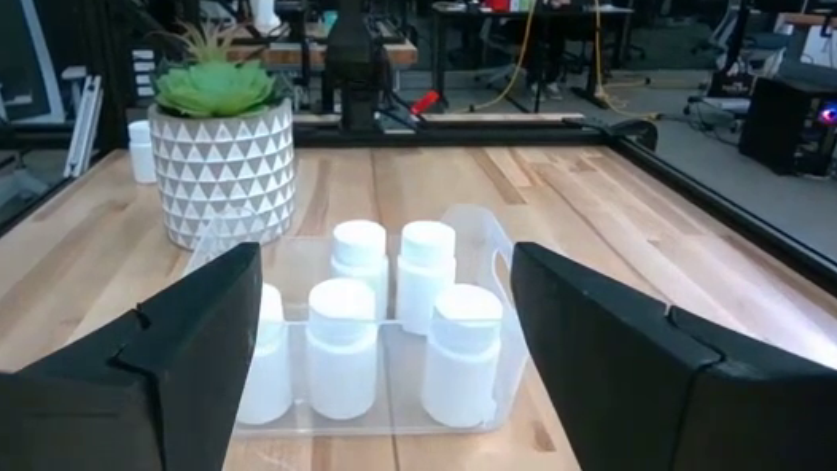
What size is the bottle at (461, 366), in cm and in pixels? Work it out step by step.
Actual size: about 7.6 cm
Edges: (456, 427), (468, 284)
Apparent size = sqrt((468 - 456)^2 + (427 - 284)^2) = 144 px
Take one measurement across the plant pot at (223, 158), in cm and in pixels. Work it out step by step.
Actual size: about 12.2 cm
Edges: (156, 178), (293, 171)
Apparent size = sqrt((293 - 156)^2 + (178 - 171)^2) = 137 px
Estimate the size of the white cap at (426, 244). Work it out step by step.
Actual size: about 3.3 cm
Edges: (401, 244), (454, 244)
Apparent size = 454 - 401 = 53 px
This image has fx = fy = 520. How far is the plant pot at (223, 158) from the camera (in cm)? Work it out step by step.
Depth = focal length * actual size / apparent size = 520 * 12.2 / 137 = 46.3 cm
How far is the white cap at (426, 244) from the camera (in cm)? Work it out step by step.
Depth = focal length * actual size / apparent size = 520 * 3.3 / 53 = 32.4 cm
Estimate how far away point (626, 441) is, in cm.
7.6
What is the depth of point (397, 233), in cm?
51.3
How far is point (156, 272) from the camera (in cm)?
44.7
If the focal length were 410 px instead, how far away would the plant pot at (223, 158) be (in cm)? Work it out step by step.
Depth = focal length * actual size / apparent size = 410 * 12.2 / 137 = 36.5 cm
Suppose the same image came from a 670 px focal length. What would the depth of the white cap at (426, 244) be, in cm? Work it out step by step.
Depth = focal length * actual size / apparent size = 670 * 3.3 / 53 = 41.7 cm
